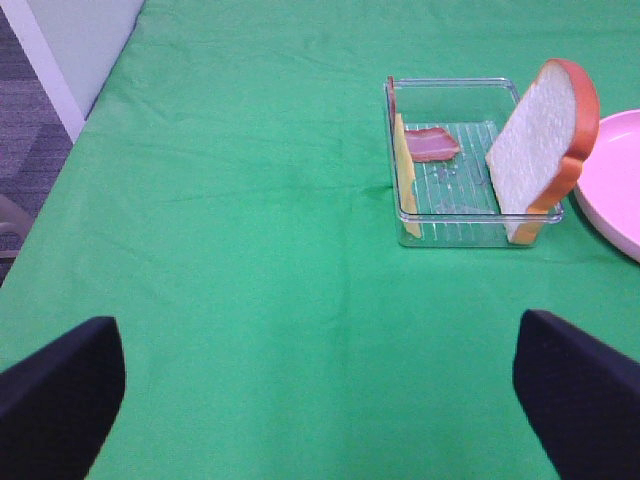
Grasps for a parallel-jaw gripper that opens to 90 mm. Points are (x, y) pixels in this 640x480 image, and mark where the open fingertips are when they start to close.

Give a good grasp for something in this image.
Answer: [[382, 148], [410, 148]]

